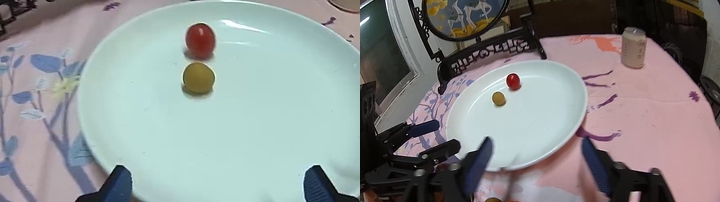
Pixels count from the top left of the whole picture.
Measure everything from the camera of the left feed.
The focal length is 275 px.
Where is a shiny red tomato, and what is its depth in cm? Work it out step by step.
Location: (200, 39)
Edge pixels: (185, 42), (216, 42)
Apparent size = 216 − 185 = 31 px
Real size ≈ 2.9 cm
Distance = focal length × real size / apparent size = 275 × 2.9 / 31 = 25.7 cm
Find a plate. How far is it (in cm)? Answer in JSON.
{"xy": [261, 132], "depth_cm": 20.8}
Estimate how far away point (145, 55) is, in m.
0.254
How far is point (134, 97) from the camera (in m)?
0.221
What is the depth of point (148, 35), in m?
0.265
